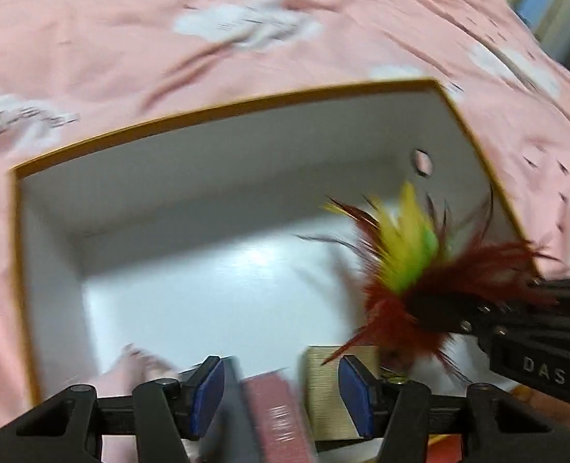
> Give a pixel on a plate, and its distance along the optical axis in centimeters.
Not in view
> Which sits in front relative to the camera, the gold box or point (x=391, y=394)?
Point (x=391, y=394)
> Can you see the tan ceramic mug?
No
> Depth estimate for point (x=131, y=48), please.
~40.9 cm
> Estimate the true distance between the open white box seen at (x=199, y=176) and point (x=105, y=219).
~8.7 cm
